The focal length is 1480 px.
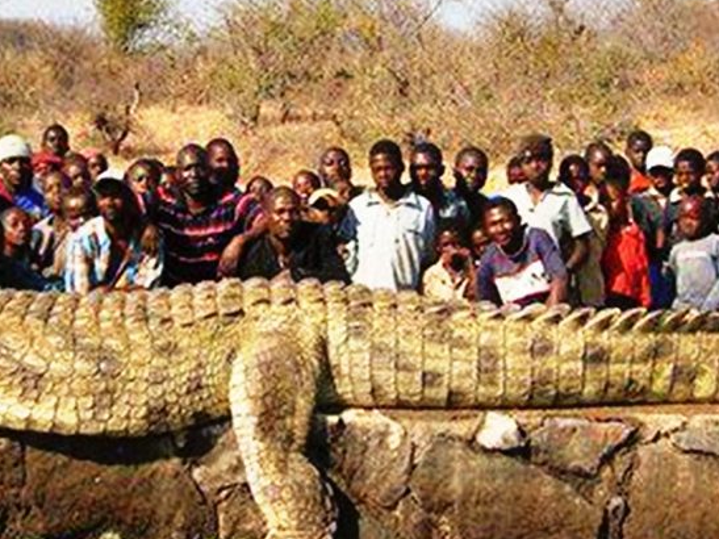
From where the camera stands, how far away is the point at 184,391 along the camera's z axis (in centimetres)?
560

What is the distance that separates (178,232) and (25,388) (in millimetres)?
1807

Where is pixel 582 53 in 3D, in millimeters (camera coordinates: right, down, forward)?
(3699, -3583, 24440)

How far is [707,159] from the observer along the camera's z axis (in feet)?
29.9

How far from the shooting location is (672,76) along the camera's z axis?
26283 mm

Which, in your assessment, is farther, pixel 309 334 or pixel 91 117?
pixel 91 117

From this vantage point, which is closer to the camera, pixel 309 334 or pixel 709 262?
pixel 309 334

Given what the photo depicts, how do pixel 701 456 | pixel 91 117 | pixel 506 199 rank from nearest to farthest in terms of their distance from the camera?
pixel 701 456 → pixel 506 199 → pixel 91 117

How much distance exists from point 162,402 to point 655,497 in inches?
74.7

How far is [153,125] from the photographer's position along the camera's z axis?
2471 centimetres

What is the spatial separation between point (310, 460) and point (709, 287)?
269cm

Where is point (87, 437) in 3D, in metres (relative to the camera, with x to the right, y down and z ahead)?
(-1.05, 0.64, 5.67)

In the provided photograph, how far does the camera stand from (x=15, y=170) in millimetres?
7912

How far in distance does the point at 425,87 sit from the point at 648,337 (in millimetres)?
16630

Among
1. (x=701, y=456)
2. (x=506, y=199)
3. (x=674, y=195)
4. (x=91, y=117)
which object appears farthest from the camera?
(x=91, y=117)

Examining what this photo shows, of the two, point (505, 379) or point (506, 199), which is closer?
point (505, 379)

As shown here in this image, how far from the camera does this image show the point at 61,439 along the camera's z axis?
5669 mm

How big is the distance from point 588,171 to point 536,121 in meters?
12.3

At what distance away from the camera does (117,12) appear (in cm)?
2944

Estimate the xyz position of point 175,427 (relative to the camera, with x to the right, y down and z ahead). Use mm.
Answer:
(-705, 606, 5660)

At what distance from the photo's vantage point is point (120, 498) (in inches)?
226

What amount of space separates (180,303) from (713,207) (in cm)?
314

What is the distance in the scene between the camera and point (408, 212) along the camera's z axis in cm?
730
